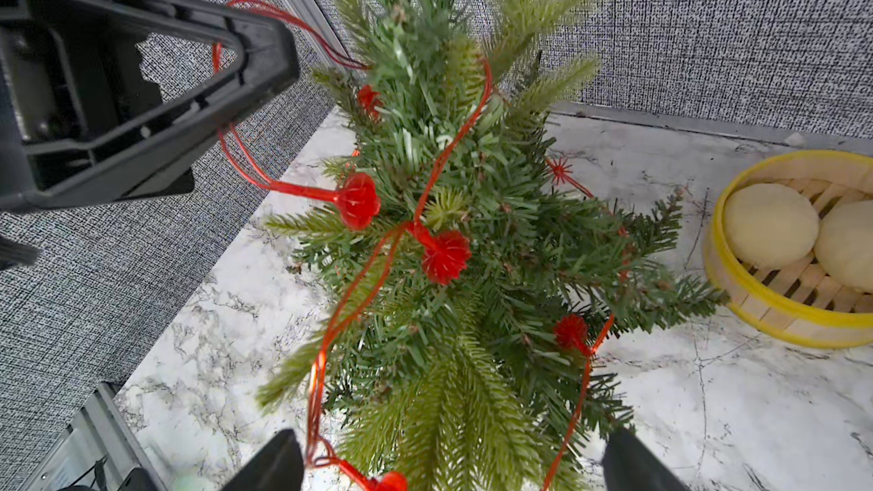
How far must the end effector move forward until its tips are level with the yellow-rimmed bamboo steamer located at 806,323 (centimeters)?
approximately 19.4 centimeters
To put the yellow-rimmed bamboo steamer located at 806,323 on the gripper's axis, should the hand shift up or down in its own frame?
down
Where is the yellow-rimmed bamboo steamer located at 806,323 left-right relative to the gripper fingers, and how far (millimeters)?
right: 294 millimeters
